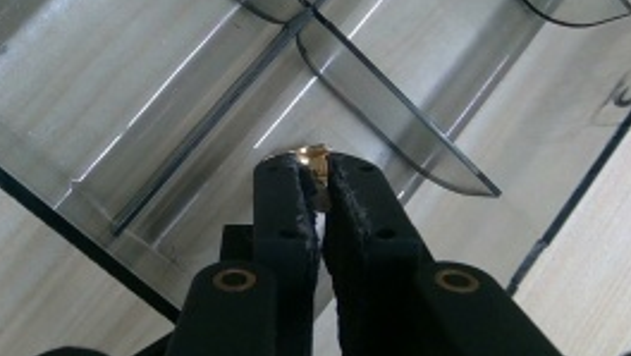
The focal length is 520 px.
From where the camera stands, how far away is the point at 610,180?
0.168m

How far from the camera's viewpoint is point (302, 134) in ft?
0.435

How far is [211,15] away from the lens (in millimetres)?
124

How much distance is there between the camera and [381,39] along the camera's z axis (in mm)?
139

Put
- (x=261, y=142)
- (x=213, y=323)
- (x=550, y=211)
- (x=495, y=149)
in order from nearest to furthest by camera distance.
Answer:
1. (x=213, y=323)
2. (x=550, y=211)
3. (x=261, y=142)
4. (x=495, y=149)

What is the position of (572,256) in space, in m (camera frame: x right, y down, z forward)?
(0.077, 0.024, 0.163)

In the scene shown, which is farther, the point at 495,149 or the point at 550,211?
the point at 495,149

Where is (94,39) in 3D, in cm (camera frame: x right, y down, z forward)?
(-5.1, -3.2, 11.5)

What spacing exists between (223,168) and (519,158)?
73 millimetres

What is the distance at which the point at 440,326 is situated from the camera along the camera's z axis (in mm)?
67

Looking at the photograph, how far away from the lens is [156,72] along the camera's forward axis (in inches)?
4.73

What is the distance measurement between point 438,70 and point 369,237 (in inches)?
3.15

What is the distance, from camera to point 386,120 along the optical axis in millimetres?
135

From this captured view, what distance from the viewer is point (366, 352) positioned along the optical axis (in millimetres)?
83

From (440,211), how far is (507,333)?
0.274ft

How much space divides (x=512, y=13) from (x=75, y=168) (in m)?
0.126

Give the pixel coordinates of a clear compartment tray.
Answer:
(60,32)

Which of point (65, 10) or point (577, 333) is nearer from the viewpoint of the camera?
point (65, 10)
